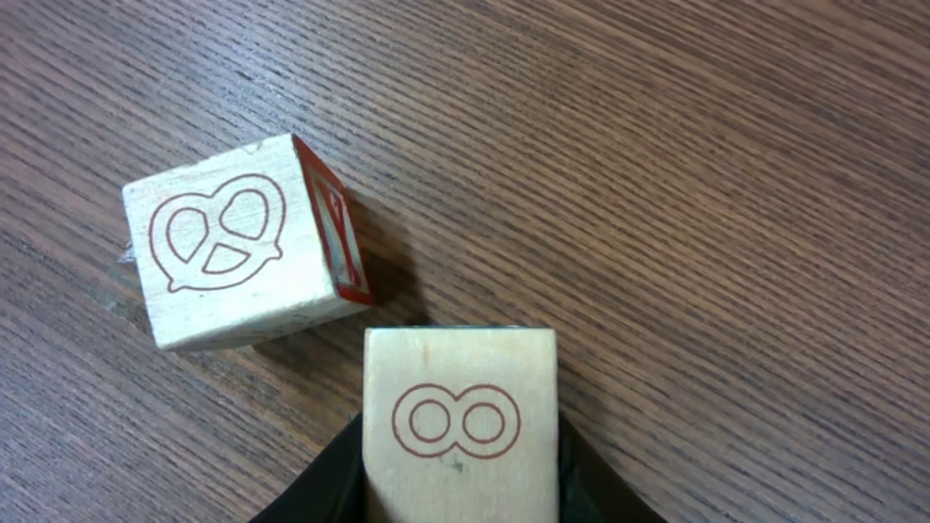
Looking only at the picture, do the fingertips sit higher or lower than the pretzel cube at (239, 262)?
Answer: Lower.
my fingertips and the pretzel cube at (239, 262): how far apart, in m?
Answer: About 0.053 meters.
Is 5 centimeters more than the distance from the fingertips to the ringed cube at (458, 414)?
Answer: Yes.
